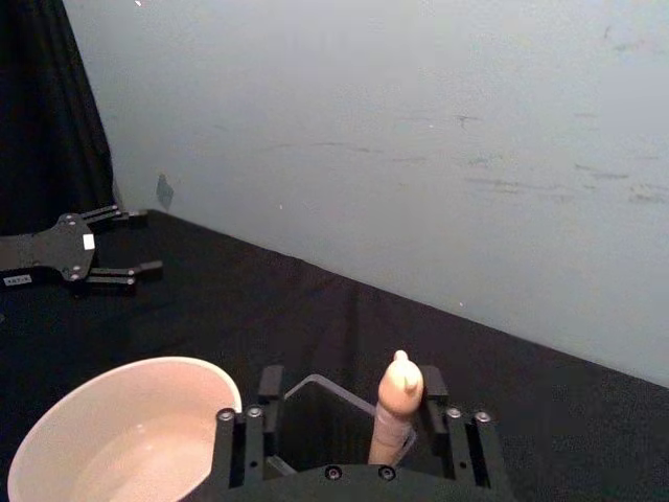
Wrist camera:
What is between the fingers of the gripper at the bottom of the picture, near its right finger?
A tan object with a rounded top

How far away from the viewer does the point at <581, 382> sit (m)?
0.367 m

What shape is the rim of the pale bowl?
Round

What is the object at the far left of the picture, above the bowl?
A black robot gripper

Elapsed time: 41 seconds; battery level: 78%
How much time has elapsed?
The elapsed time is 41 seconds.

